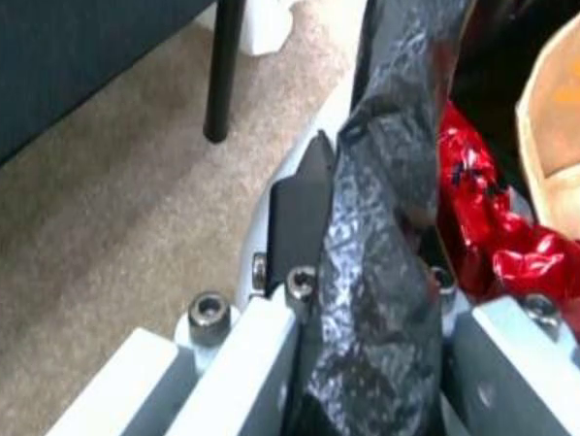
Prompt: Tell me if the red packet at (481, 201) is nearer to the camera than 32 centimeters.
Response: yes

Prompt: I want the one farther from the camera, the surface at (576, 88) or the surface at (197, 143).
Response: the surface at (197, 143)

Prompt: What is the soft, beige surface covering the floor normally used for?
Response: It is normally used to provide a soft and comfortable covering for a floor.

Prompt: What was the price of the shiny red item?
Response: The photo cannot show its price.

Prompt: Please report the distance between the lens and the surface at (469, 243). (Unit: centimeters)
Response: 13.9 centimeters

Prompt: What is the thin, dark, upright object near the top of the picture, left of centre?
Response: It appears to be a black leg supporting a piece of furniture.

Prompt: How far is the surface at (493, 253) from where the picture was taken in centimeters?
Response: 13.6 centimeters

